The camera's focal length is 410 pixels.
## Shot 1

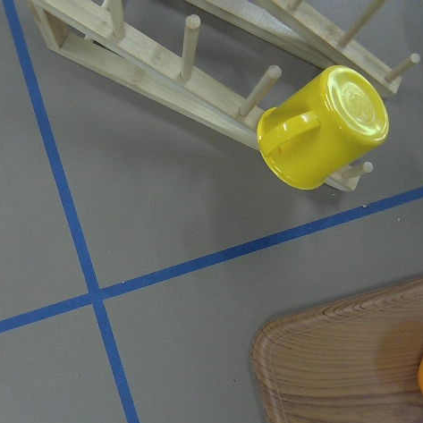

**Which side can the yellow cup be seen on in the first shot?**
right

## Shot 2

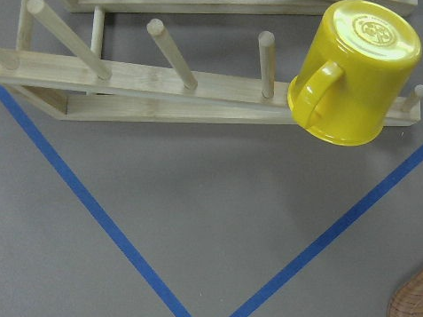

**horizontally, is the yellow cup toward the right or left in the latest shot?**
right

